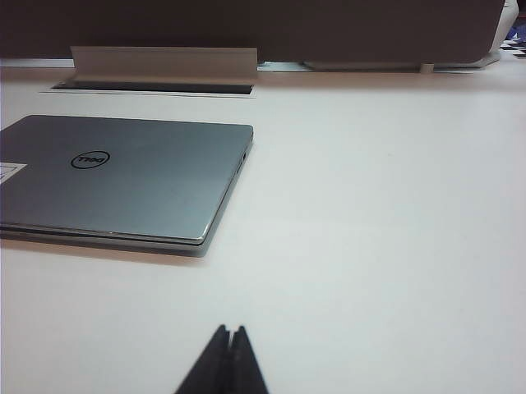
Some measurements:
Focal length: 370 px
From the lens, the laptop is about 37.1 centimeters away.
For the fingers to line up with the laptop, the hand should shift 13.4 centimeters to the left.
